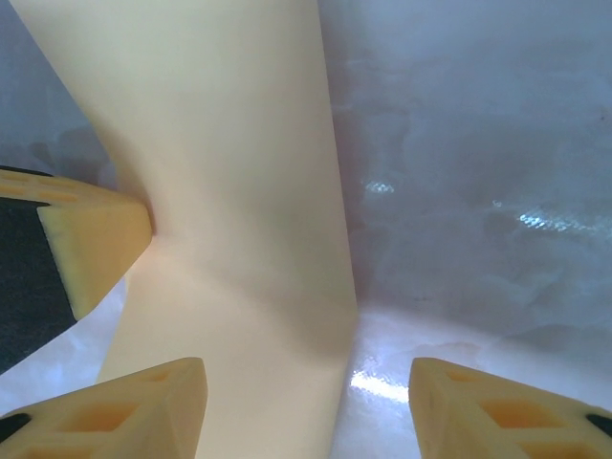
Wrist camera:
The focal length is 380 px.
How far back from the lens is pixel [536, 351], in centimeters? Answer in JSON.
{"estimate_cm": 11}

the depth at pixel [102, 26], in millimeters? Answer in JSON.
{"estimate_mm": 131}

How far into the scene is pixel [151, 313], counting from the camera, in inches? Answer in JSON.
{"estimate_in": 6}

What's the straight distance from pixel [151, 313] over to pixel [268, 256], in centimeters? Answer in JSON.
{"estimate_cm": 6}

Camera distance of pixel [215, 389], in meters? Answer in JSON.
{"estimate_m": 0.14}

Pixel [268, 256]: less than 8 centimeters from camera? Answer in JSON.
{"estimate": false}

